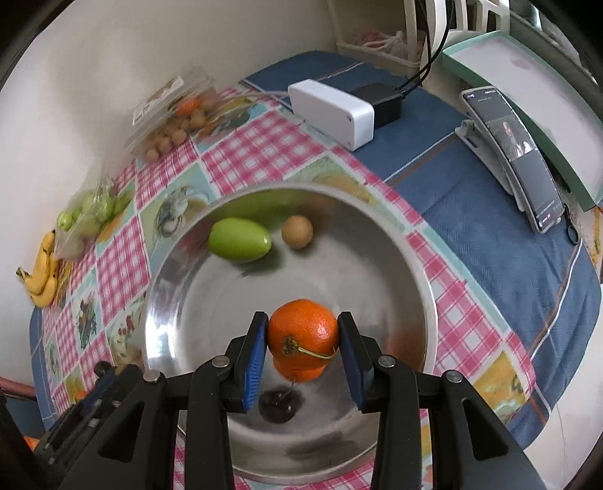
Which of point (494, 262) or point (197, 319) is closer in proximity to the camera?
point (494, 262)

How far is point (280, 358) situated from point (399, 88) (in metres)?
0.313

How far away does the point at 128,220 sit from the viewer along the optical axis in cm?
27.0

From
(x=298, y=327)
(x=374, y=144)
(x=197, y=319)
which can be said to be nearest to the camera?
(x=298, y=327)

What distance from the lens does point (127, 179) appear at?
0.329 metres

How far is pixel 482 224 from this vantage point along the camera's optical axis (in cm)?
15.7

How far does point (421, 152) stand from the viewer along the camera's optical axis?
0.197 metres

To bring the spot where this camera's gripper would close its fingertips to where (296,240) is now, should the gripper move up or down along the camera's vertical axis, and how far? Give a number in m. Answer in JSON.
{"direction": "up", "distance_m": 0.051}

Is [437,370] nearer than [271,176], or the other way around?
[437,370]

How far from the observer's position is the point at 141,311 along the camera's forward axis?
211 mm

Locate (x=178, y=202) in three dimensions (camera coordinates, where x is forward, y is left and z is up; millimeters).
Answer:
(251, 150, 69)

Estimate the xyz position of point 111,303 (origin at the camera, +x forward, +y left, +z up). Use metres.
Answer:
(0.231, 0.255, -0.060)

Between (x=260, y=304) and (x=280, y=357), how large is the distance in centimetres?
8.6

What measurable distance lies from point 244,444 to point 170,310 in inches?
5.28

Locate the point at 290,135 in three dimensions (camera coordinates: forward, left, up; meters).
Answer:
(0.244, 0.012, 0.145)

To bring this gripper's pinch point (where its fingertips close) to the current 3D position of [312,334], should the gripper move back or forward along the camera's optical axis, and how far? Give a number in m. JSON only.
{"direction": "back", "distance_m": 0.032}

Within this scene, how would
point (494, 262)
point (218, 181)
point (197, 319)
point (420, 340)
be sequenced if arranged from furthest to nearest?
point (218, 181) → point (197, 319) → point (494, 262) → point (420, 340)

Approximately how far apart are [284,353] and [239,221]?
11.5 centimetres

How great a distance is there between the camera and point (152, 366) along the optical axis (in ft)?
0.503

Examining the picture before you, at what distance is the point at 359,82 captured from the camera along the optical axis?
0.265 meters

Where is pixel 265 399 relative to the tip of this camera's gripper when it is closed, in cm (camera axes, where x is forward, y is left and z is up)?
(0.8, 2.5, -6.0)

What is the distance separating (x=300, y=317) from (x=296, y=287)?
0.261ft

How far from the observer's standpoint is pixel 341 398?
0.141 metres

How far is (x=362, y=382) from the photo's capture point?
0.225ft

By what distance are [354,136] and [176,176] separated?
23.3cm

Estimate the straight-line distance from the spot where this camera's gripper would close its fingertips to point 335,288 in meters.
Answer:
0.052

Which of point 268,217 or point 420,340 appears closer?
point 420,340
